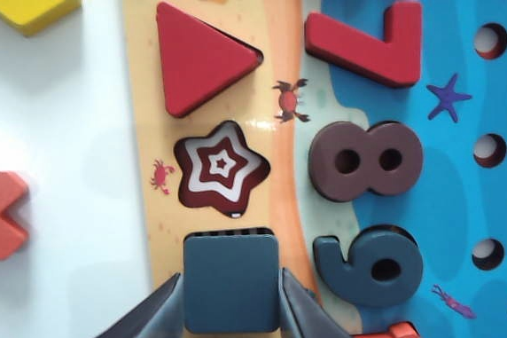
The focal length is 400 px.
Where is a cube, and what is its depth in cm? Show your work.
Location: (230, 283)
Edges: (230, 234), (232, 332)
Span in pixels = sqrt((232 - 230)^2 + (332 - 234)^2) = 98 px
Actual span ≈ 3.1 cm
Depth = focal length * actual span / span in pixels = 400 * 3.1 / 98 = 12.7 cm
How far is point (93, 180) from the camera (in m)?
0.145
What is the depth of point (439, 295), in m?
0.154
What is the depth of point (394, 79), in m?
0.135
